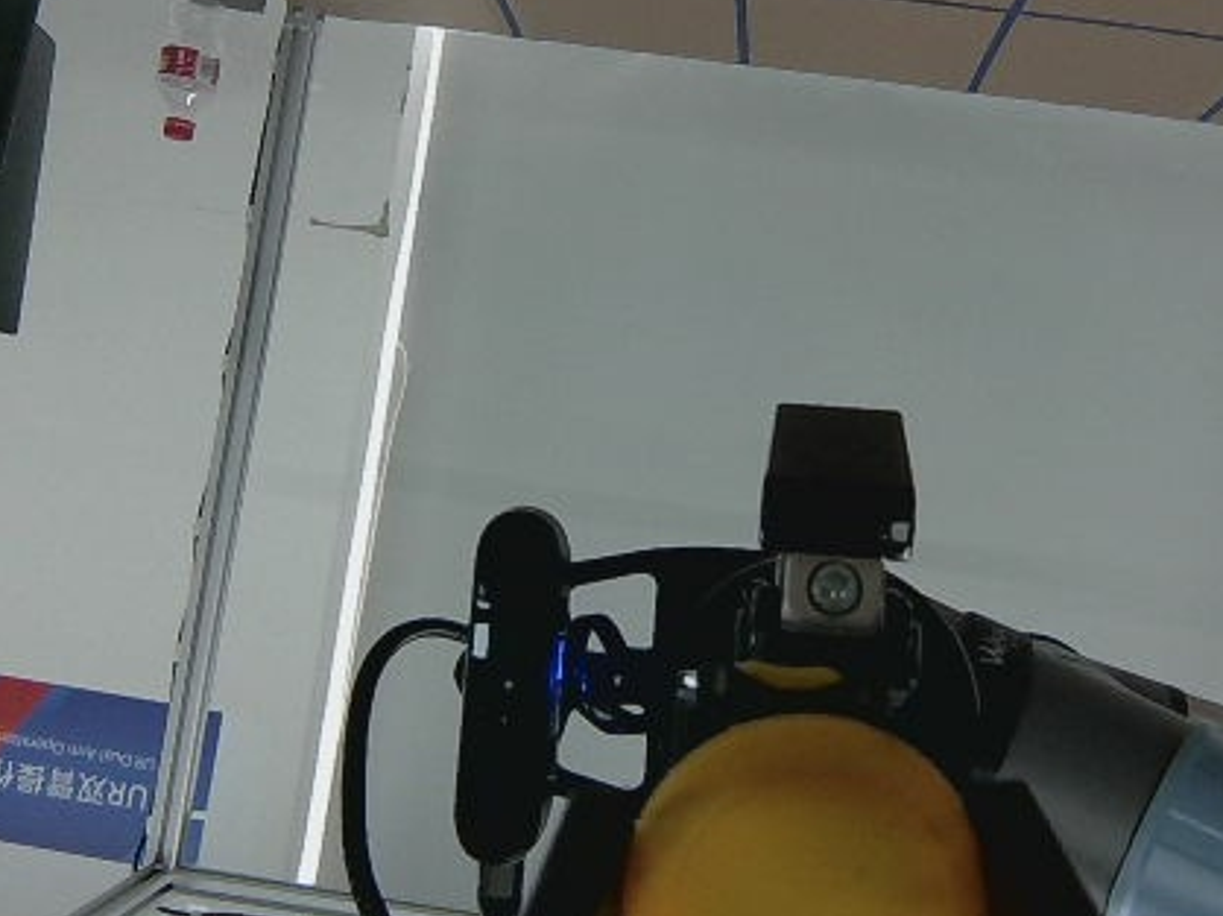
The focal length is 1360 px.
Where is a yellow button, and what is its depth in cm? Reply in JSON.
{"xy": [800, 888], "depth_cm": 14.4}
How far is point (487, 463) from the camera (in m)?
2.528
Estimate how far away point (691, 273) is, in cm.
250.9
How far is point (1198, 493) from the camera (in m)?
2.430
